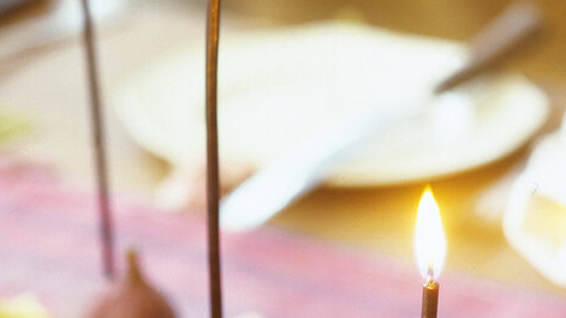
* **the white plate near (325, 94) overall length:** 19 cm
